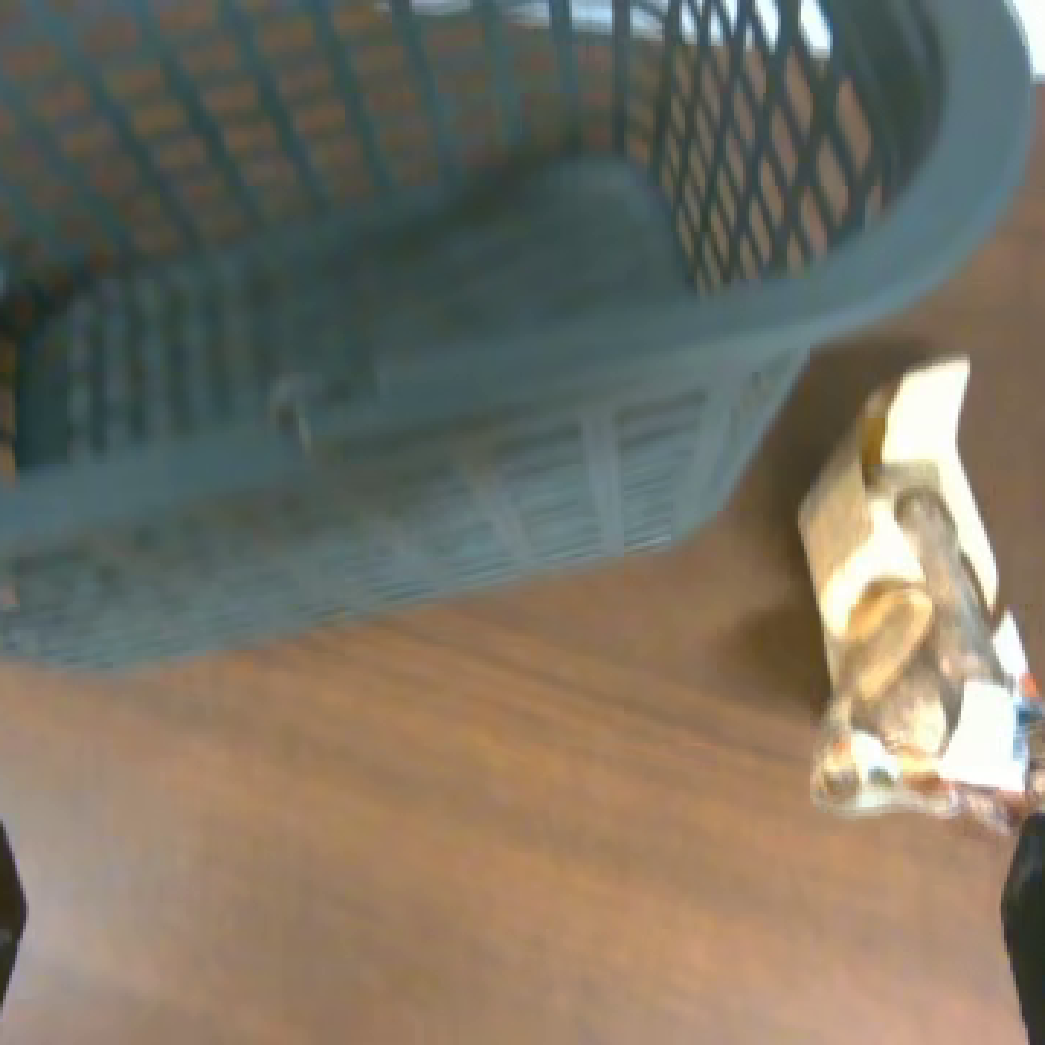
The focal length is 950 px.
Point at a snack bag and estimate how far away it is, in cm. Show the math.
Position in the image: (941, 750)
Endpoints: (850, 436), (956, 813)
Apparent size = √((956 − 850)² + (813 − 436)²) = 392 px
True size ≈ 16.9 cm
Distance = focal length × true size / apparent size = 950 × 16.9 / 392 = 41.0 cm
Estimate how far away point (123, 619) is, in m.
0.35
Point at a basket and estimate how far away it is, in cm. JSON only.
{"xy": [187, 323], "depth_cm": 52.4}
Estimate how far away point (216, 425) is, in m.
0.50
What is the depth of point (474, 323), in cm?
50.2
